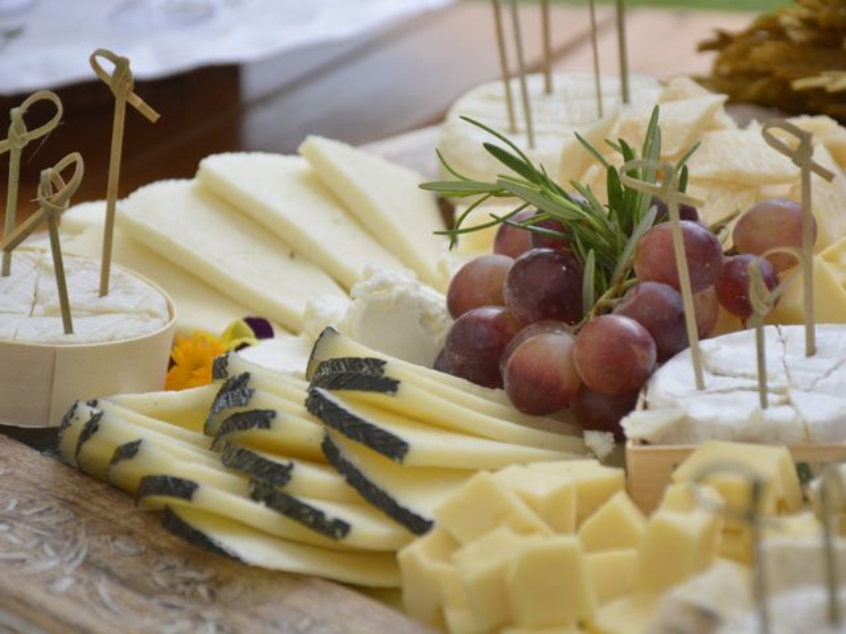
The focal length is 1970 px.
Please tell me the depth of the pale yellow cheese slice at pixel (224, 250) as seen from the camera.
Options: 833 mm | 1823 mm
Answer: 833 mm
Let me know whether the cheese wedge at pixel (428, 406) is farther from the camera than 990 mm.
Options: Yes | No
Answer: No
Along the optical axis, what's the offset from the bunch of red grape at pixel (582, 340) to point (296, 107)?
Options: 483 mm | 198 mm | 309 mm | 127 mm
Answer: 483 mm
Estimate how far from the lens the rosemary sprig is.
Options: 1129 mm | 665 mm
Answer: 665 mm
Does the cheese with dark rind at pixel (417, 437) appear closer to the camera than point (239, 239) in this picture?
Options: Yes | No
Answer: Yes
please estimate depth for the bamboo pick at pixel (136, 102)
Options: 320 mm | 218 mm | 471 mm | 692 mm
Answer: 692 mm
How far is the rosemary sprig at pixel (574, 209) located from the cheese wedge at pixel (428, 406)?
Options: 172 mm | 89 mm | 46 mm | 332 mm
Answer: 89 mm
